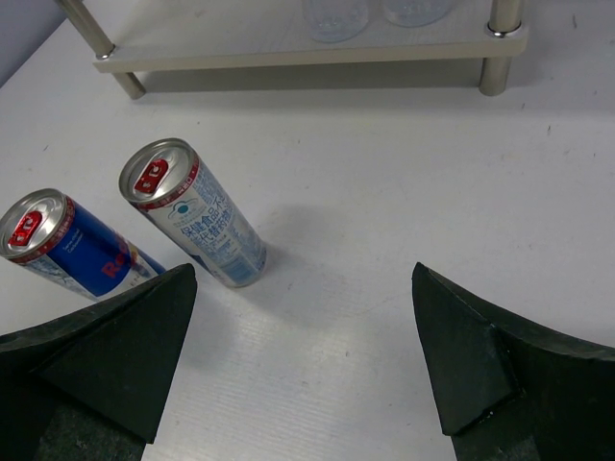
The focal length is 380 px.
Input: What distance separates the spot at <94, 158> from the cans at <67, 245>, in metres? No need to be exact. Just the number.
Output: 0.29
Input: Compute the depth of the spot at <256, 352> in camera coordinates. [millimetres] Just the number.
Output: 298
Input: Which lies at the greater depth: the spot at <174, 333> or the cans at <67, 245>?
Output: cans at <67, 245>
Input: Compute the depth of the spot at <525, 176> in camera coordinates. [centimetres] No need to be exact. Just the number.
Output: 32
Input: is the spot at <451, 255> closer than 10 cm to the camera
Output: No.
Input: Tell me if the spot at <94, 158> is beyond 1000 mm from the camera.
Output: No.
